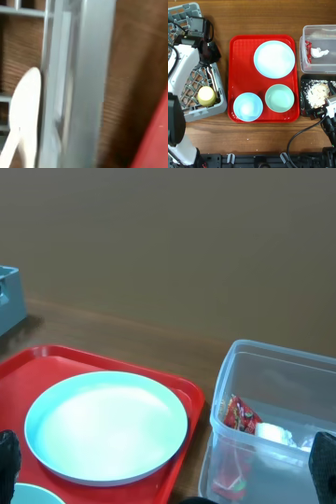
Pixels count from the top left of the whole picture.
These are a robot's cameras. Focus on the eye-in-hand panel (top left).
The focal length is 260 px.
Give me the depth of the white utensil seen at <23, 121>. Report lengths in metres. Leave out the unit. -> 0.124
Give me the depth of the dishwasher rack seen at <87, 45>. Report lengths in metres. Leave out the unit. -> 0.060
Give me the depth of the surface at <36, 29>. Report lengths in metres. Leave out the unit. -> 0.167
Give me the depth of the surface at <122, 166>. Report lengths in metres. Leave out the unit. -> 0.194
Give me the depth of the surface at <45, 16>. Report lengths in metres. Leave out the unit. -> 0.160
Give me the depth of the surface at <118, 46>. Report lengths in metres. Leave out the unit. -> 0.180
